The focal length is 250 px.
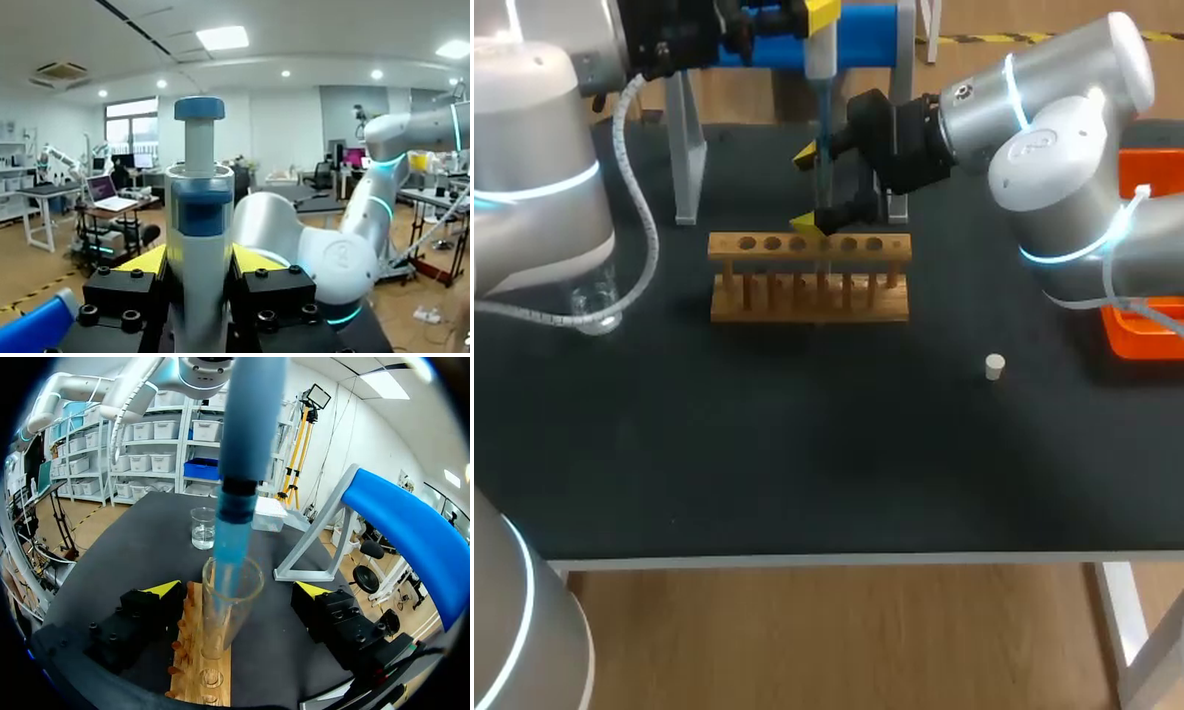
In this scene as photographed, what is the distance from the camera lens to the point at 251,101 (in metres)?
5.269

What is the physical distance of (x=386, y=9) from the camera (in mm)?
1906

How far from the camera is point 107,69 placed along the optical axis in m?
3.472

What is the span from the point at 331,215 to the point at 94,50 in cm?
335.2

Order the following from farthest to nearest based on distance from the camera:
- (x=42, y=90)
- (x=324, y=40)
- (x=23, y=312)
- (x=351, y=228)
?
(x=42, y=90)
(x=324, y=40)
(x=23, y=312)
(x=351, y=228)

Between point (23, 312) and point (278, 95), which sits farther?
point (278, 95)

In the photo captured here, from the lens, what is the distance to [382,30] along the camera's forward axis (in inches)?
94.83

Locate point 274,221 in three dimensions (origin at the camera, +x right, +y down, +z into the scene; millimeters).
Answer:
(52, 59, 322)

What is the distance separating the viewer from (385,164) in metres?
0.508

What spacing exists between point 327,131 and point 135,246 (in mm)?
4396

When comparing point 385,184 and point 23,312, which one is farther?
point 23,312

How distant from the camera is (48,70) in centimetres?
290.0

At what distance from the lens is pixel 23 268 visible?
5.991ft

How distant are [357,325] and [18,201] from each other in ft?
15.949

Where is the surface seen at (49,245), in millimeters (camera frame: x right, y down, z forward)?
(-2182, 906, 2355)

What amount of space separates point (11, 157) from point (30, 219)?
46.85 inches

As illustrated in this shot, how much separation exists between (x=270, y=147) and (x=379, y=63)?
2.831 m

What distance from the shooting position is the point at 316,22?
2443 mm

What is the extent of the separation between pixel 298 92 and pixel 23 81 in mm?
5542

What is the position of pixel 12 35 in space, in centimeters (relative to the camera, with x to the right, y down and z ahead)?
(-242.3, -153.9, 162.1)

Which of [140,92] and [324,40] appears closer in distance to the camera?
[324,40]

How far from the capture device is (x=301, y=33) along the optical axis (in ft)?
9.133

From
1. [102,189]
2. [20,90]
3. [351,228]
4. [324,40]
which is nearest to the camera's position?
[351,228]
